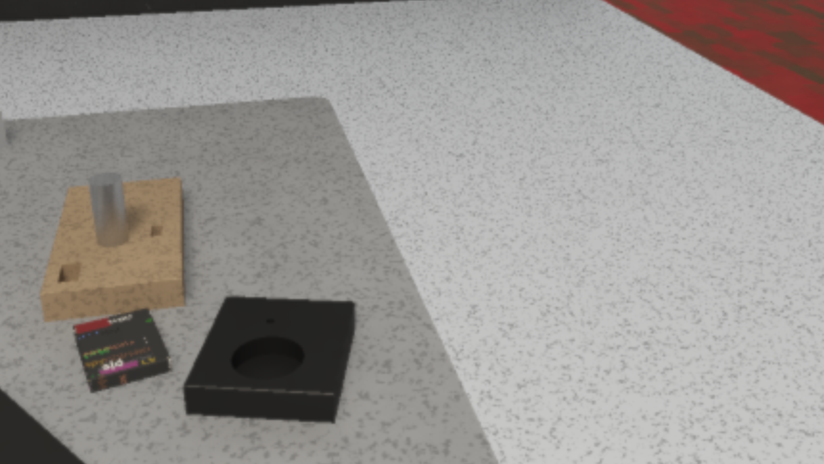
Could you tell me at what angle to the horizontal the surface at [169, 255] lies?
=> 0 deg
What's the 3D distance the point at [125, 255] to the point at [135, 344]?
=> 7.7 cm
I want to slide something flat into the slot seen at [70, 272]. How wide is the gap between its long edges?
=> 1.1 cm
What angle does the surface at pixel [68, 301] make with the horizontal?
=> 89 deg
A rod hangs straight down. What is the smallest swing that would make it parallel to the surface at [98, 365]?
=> 89 deg
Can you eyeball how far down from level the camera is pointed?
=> 28 deg
